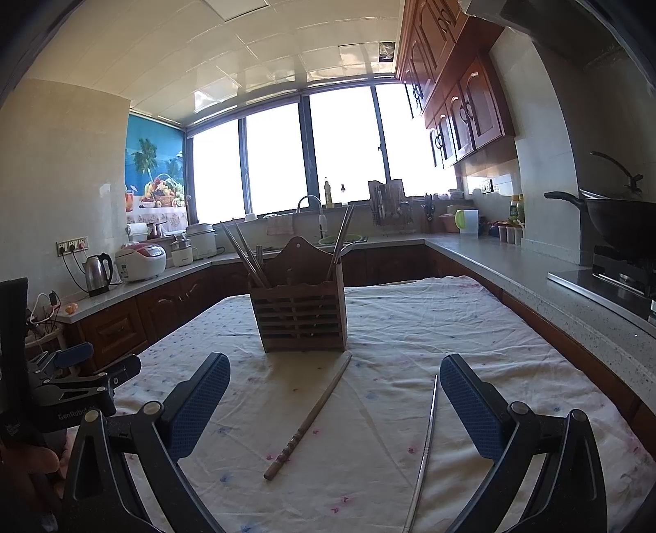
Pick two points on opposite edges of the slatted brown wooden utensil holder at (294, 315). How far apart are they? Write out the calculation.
True span: about 19.2 cm
Edge pixels: (292, 239), (301, 349)
Span in the image = sqrt((301 - 292)^2 + (349 - 239)^2) = 110 px
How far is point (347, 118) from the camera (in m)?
1.948
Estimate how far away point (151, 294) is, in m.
1.078
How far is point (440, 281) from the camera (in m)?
0.682
